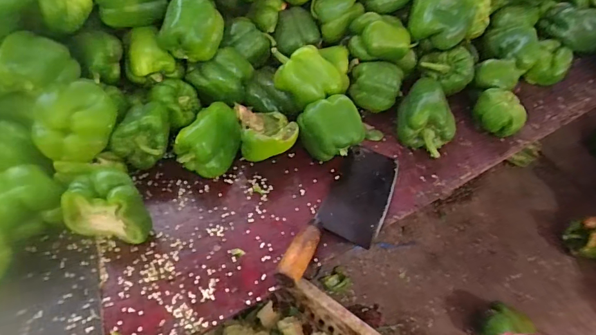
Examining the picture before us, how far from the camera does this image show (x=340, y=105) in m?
0.620

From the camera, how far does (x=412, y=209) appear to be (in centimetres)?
63.5

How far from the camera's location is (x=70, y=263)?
0.532 metres

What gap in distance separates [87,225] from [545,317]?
0.868 meters

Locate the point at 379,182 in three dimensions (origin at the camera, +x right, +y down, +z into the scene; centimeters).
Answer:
(12.6, 2.3, 64.8)

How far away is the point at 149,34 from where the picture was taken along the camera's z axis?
2.110 ft

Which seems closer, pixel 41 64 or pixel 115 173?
pixel 115 173

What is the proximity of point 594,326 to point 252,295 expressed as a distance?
2.392 ft

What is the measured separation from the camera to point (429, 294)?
2.893ft

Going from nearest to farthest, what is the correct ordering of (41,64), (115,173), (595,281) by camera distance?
(115,173) → (41,64) → (595,281)

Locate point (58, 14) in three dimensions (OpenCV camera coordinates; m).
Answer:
(-0.322, -0.206, 0.564)

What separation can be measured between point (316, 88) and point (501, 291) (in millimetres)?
621

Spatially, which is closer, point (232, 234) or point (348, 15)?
point (232, 234)

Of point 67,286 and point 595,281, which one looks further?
point 595,281

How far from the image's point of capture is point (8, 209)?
485mm

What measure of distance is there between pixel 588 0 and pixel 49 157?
3.957 feet

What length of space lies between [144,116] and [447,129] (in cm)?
46.6

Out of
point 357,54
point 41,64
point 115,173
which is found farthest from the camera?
point 357,54

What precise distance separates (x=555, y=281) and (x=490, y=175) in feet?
1.201

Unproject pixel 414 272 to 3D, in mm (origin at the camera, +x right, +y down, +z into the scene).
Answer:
(252, 227, 909)

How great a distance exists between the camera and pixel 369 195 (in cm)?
62.9

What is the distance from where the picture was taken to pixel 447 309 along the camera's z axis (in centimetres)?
85.8

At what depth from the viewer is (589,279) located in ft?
2.754
